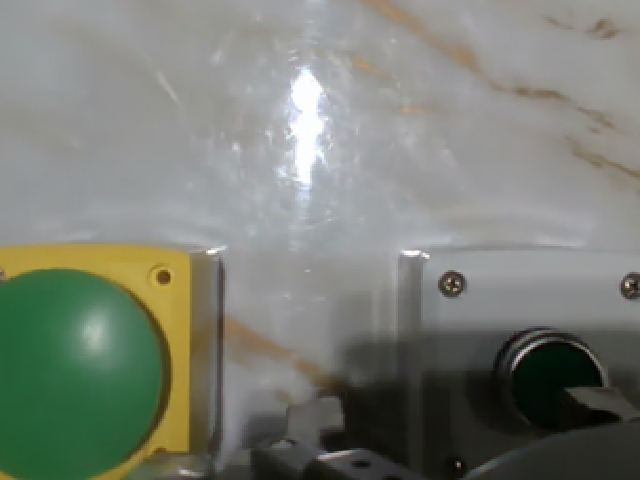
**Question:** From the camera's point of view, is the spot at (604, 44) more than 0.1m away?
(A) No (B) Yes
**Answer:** (B)

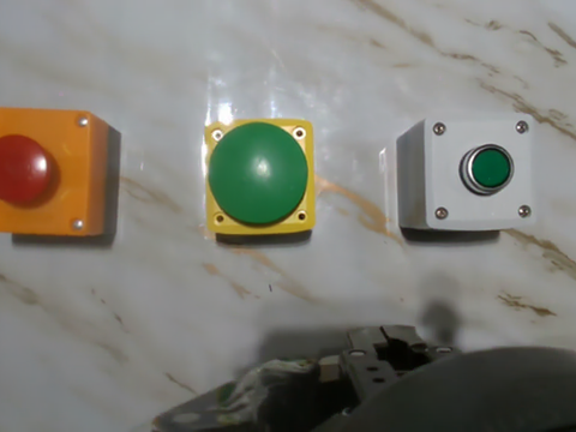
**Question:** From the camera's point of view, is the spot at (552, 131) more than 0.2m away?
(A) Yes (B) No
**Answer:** (A)

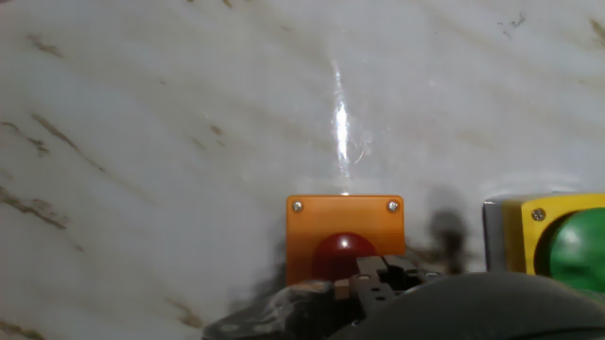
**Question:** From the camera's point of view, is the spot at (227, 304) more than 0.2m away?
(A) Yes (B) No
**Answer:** (A)

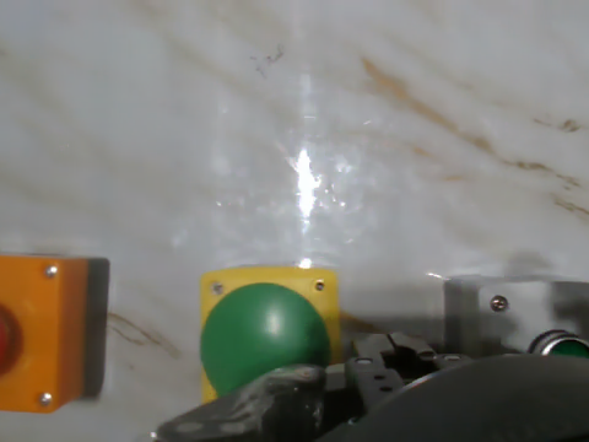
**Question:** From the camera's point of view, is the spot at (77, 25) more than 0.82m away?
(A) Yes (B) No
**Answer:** (B)

